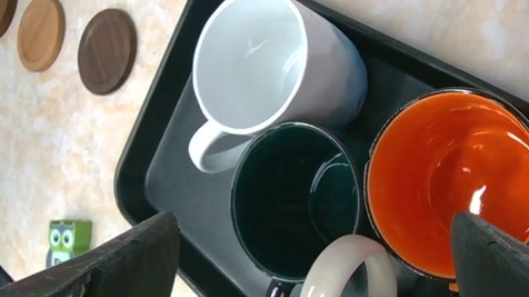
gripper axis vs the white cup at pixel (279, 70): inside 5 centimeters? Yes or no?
No.
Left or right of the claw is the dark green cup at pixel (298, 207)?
Left.
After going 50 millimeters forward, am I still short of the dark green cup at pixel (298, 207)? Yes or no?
Yes.
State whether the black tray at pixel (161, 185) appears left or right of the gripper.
Left.
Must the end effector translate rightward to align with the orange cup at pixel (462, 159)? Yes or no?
Yes.
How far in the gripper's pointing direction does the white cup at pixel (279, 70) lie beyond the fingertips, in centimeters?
Around 19.2 centimeters.
